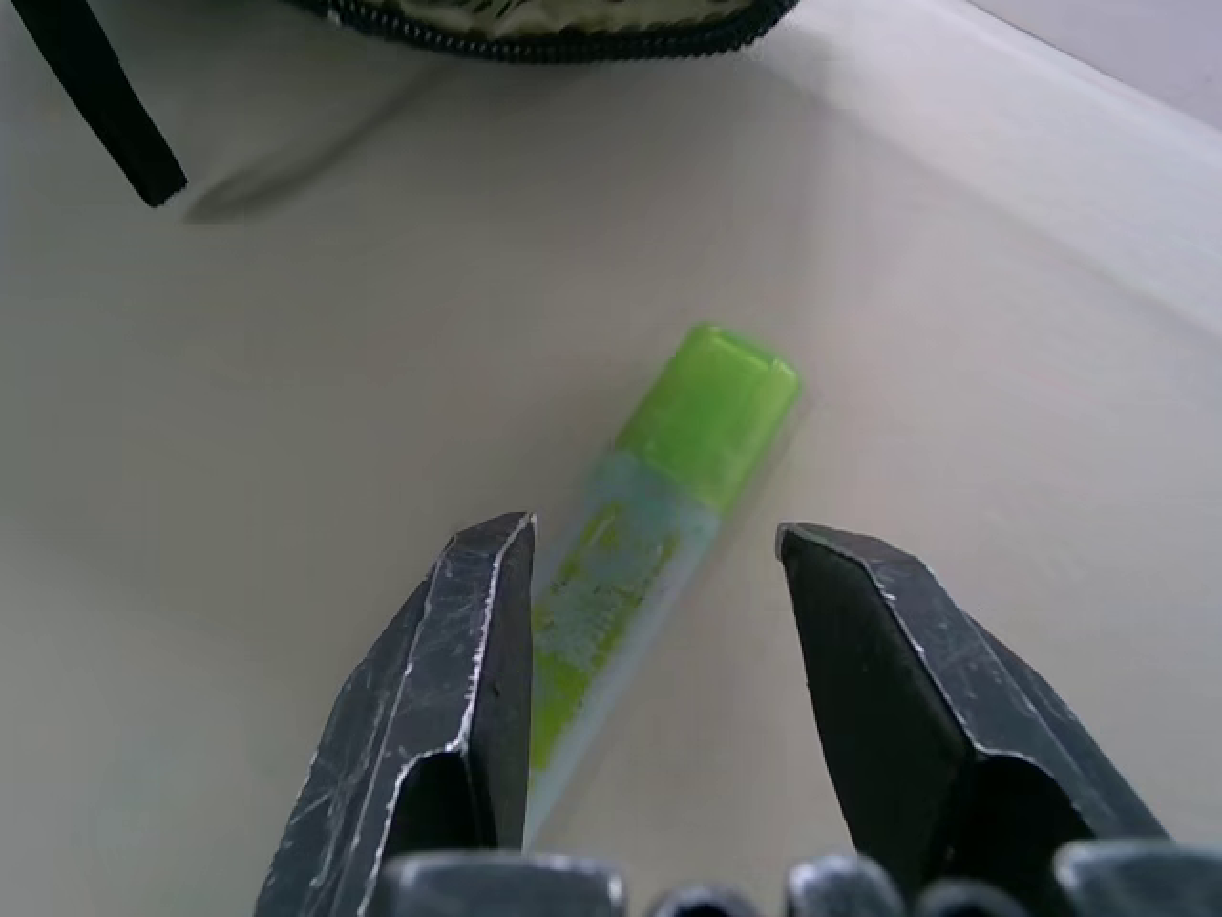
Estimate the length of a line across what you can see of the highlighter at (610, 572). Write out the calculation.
Real size ≈ 2.2 cm
Edge pixels: (568, 546), (667, 607)
Size in pixels = √((667 - 568)² + (607 - 546)²) = 116 px
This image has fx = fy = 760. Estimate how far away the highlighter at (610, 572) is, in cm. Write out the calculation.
Distance = focal length · real size / size in pixels = 760 · 2.2 / 116 = 14.4 cm
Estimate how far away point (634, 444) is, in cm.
15.3
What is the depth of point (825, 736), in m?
0.083
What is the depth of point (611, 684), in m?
0.133
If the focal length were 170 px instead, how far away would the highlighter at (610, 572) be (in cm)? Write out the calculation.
Distance = focal length · real size / size in pixels = 170 · 2.2 / 116 = 3.2 cm
